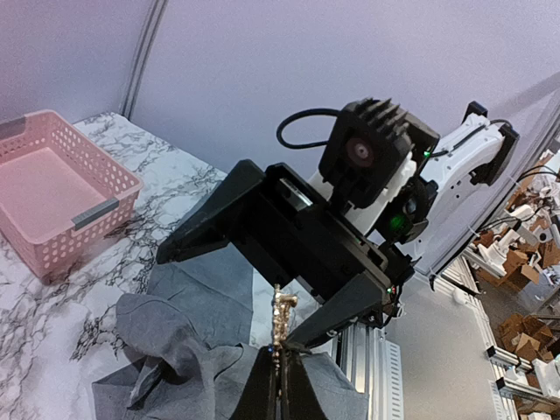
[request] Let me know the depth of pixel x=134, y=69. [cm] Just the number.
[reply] 69.5
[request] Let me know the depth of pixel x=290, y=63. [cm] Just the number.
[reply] 63.7
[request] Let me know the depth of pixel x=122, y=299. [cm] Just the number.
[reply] 28.9
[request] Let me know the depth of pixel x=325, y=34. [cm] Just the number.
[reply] 58.9
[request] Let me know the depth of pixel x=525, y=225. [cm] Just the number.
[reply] 65.2
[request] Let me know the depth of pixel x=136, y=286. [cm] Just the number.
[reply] 37.5
